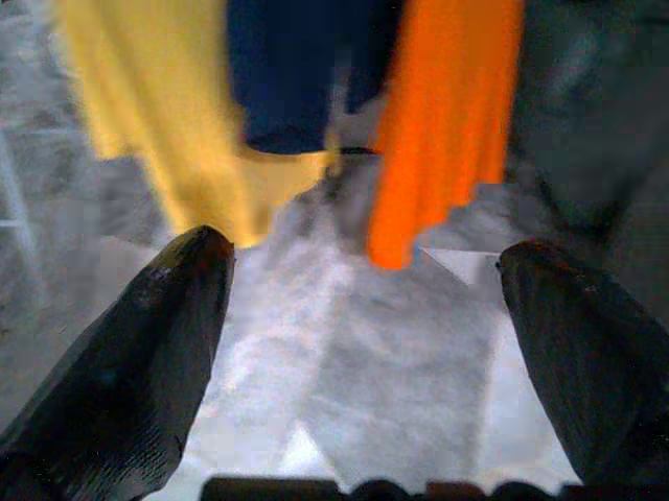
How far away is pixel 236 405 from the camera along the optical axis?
75.1 cm

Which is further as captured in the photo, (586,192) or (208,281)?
(586,192)

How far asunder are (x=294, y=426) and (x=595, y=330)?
28.86 inches

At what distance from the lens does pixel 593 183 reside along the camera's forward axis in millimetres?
824

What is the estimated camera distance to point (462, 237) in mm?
954

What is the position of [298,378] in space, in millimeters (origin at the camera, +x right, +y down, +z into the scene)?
(-65, 242, 776)

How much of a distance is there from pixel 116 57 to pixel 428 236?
2.295ft

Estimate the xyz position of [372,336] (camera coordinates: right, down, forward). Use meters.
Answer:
(0.076, 0.175, 0.821)

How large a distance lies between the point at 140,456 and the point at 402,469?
0.72 meters

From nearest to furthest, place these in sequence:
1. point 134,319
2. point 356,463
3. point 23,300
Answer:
point 134,319 < point 356,463 < point 23,300

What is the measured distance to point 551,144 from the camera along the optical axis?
91.0 cm

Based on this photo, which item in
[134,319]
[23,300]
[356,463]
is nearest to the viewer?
[134,319]

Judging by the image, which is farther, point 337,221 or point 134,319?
point 337,221

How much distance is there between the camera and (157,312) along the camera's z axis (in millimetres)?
64

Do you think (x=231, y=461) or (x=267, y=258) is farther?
(x=267, y=258)

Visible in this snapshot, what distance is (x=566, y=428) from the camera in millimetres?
76

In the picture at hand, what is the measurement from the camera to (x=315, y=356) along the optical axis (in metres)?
0.80

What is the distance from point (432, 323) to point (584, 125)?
1.619ft

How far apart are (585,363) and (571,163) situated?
3.059ft

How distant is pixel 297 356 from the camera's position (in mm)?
801

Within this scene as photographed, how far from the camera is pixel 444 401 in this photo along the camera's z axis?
750 millimetres

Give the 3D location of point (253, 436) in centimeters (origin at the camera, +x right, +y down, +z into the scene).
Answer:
(-13.7, 32.5, 72.0)

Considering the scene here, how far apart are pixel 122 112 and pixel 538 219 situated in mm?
875
